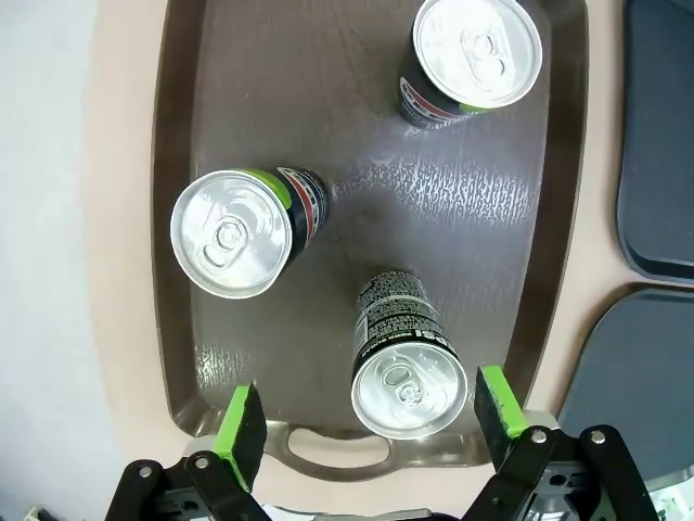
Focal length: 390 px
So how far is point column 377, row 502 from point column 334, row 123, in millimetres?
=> 342
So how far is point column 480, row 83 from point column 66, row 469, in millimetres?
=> 631
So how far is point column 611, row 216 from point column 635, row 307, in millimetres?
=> 87
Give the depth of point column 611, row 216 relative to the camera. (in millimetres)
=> 254
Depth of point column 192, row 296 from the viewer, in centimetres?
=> 28.6
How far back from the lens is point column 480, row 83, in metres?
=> 0.130
